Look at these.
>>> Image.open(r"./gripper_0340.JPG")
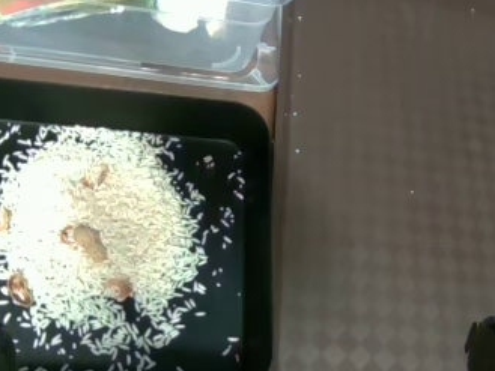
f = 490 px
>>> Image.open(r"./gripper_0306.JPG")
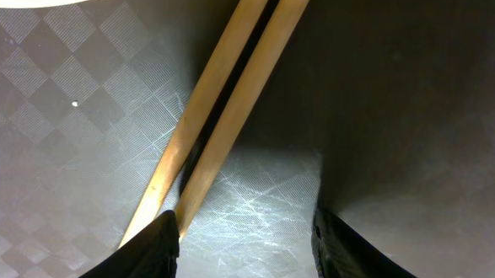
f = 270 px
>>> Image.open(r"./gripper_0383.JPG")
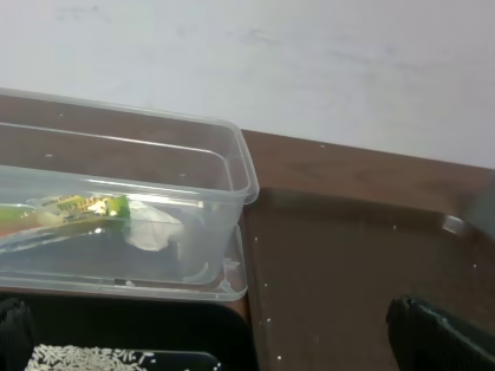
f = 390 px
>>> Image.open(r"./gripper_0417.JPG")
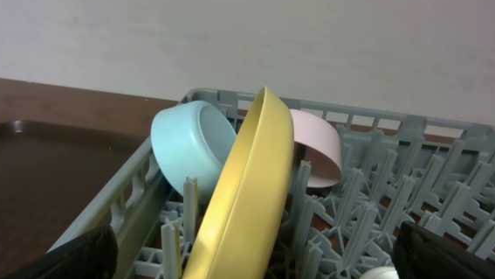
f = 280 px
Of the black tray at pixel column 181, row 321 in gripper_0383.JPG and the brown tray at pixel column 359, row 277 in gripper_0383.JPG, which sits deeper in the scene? The brown tray
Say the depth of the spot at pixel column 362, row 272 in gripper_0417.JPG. 28.0 centimeters
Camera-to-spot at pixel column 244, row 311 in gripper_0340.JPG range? 32.2 centimeters
